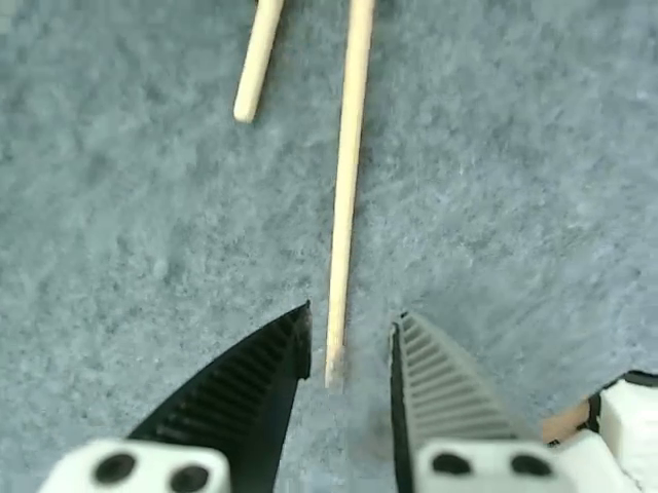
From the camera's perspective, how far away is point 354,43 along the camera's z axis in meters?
0.118

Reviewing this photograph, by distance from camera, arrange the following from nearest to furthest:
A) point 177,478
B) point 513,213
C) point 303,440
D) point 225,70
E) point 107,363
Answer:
point 177,478 < point 225,70 < point 513,213 < point 107,363 < point 303,440

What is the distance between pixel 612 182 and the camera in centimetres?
14.1

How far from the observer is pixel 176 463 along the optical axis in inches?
2.86

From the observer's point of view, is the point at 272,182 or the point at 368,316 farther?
the point at 368,316

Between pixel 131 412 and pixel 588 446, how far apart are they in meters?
0.181

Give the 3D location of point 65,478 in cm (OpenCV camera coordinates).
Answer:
(-4.0, 3.5, 7.0)

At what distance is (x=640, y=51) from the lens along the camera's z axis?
0.405ft

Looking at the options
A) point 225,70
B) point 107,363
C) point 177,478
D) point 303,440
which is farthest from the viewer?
point 303,440

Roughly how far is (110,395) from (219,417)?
4.32 inches

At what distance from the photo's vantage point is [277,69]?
4.83 inches

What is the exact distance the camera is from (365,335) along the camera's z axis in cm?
16.6

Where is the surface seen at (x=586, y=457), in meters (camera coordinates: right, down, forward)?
(0.101, 0.083, 0.183)

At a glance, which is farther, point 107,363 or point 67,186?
point 107,363

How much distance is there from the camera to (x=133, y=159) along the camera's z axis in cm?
13.3

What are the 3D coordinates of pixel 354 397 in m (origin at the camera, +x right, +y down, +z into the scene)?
(0.010, 0.059, 0.180)

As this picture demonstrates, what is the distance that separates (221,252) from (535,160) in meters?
0.099

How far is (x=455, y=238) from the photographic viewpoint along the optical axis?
14.8 cm

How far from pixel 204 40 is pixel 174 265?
69mm

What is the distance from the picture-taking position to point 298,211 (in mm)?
142

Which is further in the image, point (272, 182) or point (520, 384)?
point (520, 384)

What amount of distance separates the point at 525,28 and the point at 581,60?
1.8cm

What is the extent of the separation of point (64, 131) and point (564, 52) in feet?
0.449
